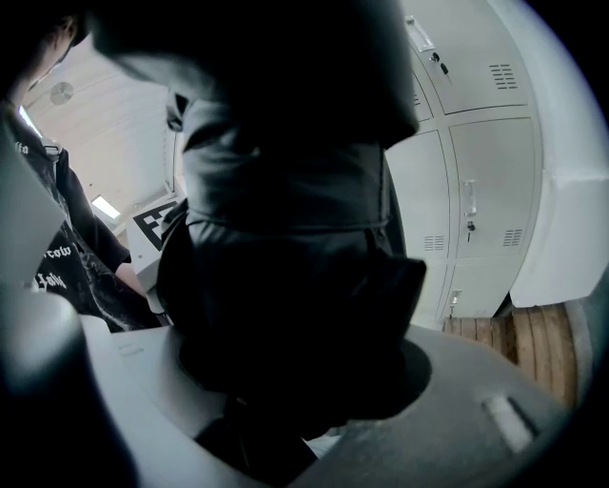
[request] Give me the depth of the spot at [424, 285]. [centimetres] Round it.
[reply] About 49 centimetres.
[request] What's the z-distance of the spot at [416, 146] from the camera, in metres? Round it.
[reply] Maybe 0.27 metres.
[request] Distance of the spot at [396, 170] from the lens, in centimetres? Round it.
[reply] 34 centimetres.
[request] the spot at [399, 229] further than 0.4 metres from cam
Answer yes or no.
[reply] No.
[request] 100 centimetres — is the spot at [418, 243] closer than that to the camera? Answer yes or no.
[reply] Yes.
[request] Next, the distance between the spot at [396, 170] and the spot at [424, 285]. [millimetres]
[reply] That's roughly 489 millimetres.
